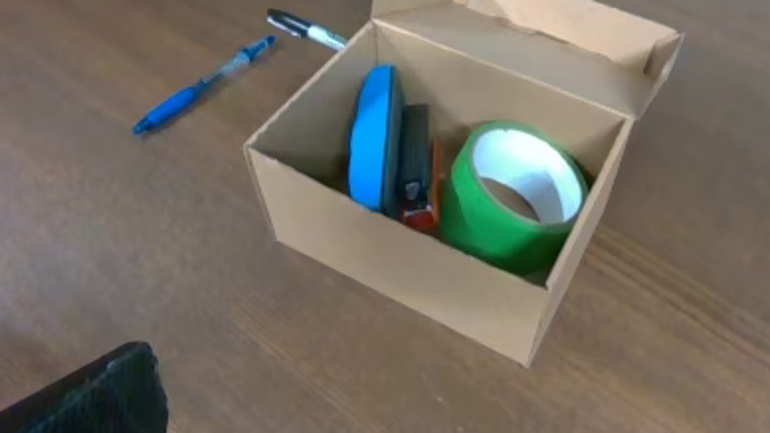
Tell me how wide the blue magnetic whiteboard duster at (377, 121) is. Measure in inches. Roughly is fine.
Just about 1 in.
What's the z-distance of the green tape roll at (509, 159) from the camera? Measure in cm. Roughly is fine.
Estimated at 44 cm.
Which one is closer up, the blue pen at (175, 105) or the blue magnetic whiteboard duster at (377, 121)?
The blue magnetic whiteboard duster sits closer.
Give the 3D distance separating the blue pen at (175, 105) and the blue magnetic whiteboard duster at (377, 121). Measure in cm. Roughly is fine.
Roughly 20 cm in a straight line.
